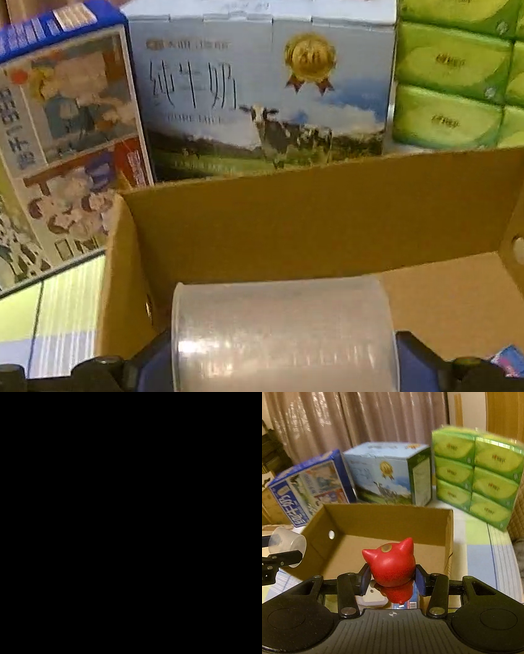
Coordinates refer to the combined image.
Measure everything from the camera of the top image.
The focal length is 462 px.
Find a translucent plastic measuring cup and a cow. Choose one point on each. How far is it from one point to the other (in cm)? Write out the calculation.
Translucent plastic measuring cup: pixel (282, 358), depth ≈ 13.3 cm
Cow: pixel (276, 133), depth ≈ 44.2 cm
Gap in the image plane ≈ 13.1 cm
Depth gap = 44.2 − 13.3 = 30.9 cm
Total distance = √(gap in the image plane² + depth gap²) = √(13.1² + 30.9²) = 33.6 cm
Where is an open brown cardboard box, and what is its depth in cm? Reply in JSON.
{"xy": [327, 212], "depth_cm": 35.0}
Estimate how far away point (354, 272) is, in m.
0.41
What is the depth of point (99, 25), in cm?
30.4
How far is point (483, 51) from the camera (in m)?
0.45
